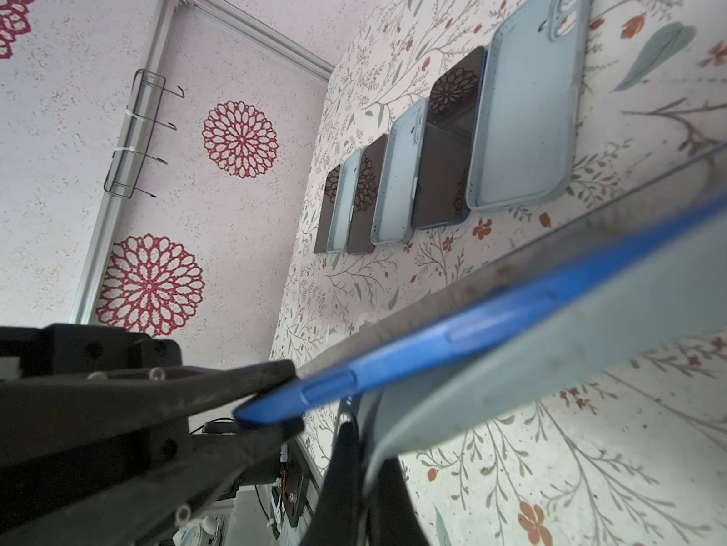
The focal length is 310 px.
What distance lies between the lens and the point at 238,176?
2.415 feet

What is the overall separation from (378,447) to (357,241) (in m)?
0.342

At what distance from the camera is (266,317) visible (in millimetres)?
783

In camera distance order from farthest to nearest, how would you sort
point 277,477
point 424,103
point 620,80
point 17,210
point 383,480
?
point 17,210, point 277,477, point 424,103, point 620,80, point 383,480

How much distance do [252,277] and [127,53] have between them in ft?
1.649

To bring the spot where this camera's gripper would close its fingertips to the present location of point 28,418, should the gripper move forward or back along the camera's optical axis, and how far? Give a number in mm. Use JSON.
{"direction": "back", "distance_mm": 19}

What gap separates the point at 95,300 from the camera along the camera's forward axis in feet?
1.987

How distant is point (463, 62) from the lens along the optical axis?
11.05 inches

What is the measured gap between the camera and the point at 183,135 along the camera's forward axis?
2.218ft

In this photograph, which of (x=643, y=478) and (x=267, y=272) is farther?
(x=267, y=272)

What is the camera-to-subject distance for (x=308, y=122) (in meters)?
0.810

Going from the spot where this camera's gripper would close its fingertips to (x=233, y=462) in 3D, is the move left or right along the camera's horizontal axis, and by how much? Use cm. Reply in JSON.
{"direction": "left", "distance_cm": 4.6}

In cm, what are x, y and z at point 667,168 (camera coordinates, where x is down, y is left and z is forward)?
(-4.6, -14.3, 14.2)

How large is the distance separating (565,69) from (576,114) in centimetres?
3.6

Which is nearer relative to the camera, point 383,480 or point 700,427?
point 383,480

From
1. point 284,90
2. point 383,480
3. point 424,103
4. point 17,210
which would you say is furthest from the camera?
point 284,90

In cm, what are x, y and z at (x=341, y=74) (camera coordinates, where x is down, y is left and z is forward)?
(-41.3, 5.0, 67.3)

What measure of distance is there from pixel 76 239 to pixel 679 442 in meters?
0.848

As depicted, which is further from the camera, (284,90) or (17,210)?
(284,90)

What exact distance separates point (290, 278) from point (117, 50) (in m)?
0.556

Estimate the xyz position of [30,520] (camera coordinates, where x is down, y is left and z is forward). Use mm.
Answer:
(56, 81, 75)

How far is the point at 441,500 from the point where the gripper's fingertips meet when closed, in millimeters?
165

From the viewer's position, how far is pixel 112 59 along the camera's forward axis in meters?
0.612

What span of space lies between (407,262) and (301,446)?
312mm

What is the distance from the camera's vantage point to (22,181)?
1.832 feet

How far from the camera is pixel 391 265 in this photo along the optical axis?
33.6cm

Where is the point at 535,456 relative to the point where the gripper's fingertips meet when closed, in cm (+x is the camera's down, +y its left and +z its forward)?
(4.5, -9.4, 7.2)
